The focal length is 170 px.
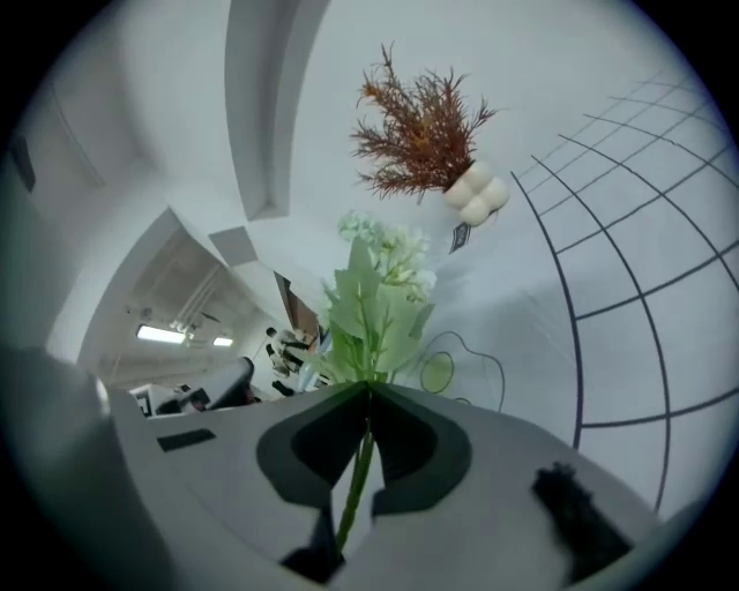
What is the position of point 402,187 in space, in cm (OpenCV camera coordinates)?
(5.6, -19.3, 28.3)

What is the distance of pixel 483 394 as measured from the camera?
116mm

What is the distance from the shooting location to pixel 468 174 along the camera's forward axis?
0.21m

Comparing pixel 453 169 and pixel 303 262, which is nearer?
pixel 453 169

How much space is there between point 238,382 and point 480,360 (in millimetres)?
264

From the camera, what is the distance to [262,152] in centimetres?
53.9

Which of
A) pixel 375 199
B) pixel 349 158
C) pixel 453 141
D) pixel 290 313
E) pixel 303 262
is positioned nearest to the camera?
pixel 453 141

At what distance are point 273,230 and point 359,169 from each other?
22.53 inches

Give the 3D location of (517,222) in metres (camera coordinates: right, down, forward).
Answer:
(0.189, -0.094, 0.176)

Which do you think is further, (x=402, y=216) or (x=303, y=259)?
(x=303, y=259)

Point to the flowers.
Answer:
[377, 289]

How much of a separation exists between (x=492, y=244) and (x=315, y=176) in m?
0.66

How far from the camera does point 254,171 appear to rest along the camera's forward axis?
0.58 metres

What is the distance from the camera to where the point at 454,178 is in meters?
0.23

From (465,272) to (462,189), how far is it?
13.0 centimetres

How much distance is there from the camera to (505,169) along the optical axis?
241 mm

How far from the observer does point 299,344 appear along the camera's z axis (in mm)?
2635

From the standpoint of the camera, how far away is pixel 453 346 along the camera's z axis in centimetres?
17.7
